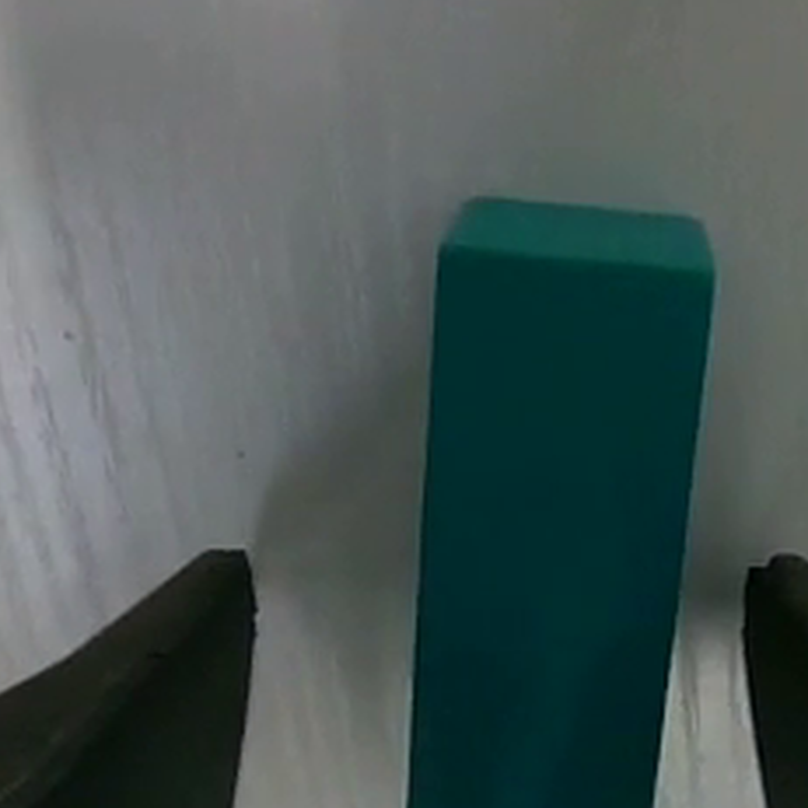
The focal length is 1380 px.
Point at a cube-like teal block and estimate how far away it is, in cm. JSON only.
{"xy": [571, 309], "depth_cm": 12.3}
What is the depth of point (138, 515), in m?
0.156
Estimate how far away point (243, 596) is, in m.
0.142
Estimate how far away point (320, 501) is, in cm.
15.4
